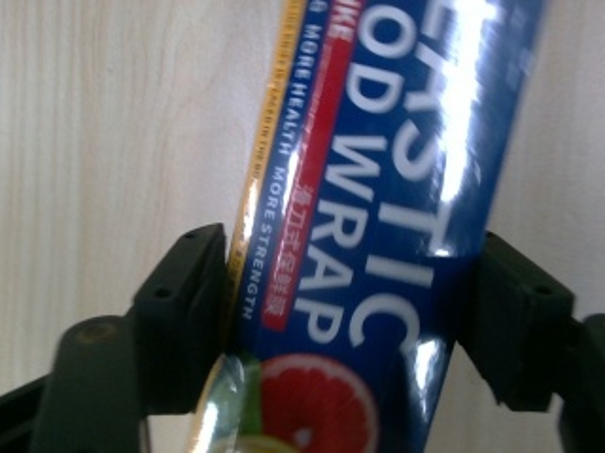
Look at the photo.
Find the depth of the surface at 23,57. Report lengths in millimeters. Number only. 146
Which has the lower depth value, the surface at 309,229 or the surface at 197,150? surface at 309,229
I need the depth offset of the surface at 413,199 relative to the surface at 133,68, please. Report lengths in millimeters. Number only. -67
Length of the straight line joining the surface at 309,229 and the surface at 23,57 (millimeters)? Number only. 139
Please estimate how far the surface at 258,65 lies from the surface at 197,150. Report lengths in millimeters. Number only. 35
